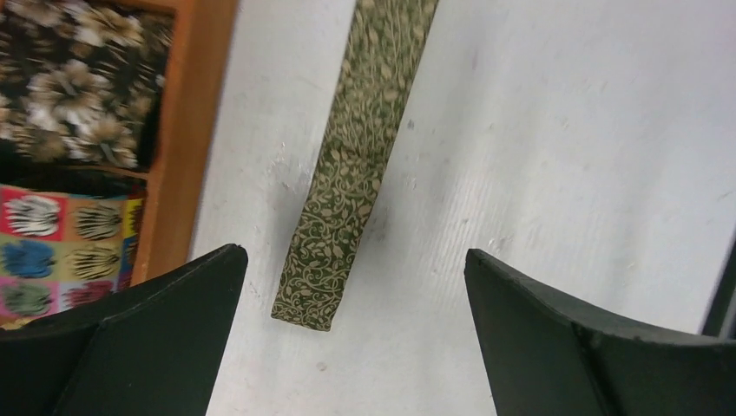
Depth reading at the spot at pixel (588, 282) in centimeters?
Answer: about 24.3 cm
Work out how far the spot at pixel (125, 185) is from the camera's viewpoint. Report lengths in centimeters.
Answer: about 17.8 cm
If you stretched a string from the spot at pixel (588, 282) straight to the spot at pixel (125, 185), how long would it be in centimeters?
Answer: about 27.5 cm
